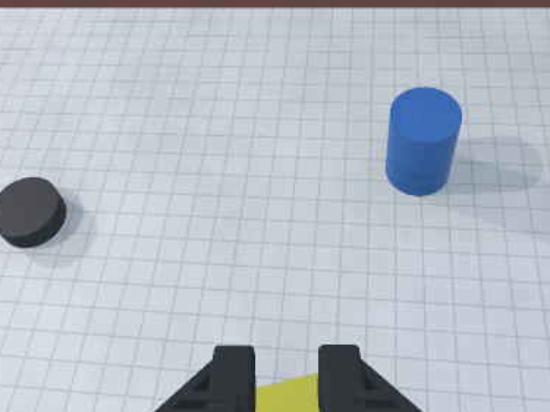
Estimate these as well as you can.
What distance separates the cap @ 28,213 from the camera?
It's about 31.1 centimetres away.
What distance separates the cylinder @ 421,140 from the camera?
It's about 27.3 centimetres away.
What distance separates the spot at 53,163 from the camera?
It's about 34.1 centimetres away.
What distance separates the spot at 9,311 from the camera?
It's about 30.0 centimetres away.
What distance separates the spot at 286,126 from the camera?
It's about 33.8 centimetres away.
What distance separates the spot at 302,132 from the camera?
It's about 33.6 centimetres away.
